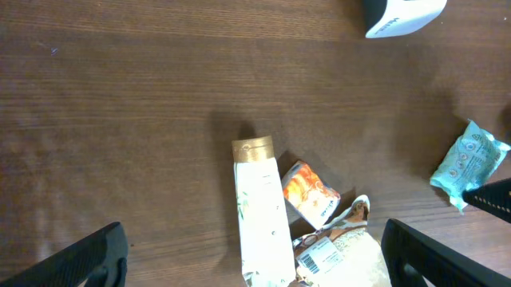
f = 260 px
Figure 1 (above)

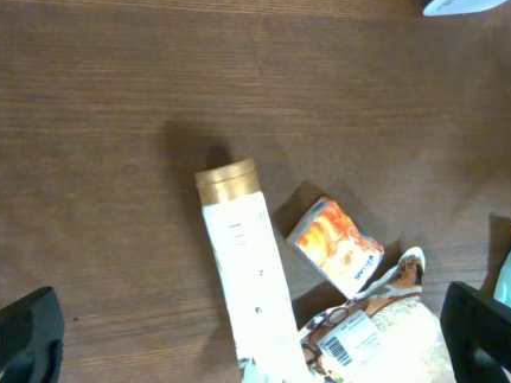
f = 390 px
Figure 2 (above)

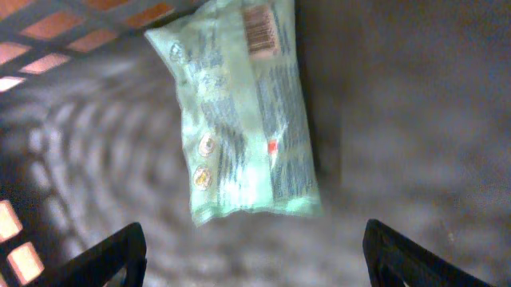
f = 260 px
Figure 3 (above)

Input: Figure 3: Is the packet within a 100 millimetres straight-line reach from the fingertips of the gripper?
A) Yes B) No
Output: A
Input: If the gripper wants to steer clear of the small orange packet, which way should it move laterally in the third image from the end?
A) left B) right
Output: A
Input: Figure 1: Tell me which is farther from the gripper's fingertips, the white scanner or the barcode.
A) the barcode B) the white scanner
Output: B
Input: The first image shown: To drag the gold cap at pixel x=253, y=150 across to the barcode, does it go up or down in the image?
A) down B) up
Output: A
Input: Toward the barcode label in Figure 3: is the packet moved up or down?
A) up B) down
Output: A
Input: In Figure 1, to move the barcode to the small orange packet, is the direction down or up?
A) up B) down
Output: A
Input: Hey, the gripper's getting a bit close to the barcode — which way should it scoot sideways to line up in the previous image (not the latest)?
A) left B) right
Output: B
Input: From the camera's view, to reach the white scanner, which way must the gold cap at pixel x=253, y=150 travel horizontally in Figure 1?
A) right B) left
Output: A
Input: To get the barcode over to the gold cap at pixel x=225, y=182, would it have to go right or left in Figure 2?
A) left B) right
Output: A
